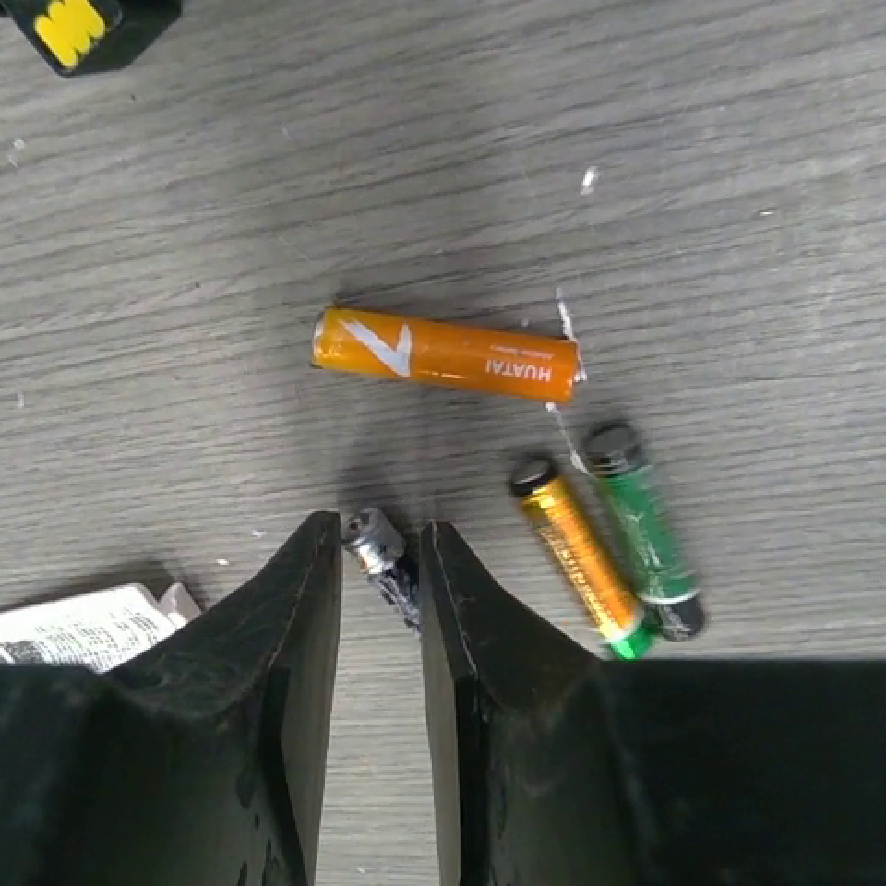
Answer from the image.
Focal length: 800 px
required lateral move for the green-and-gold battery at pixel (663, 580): right
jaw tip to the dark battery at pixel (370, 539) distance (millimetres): 4
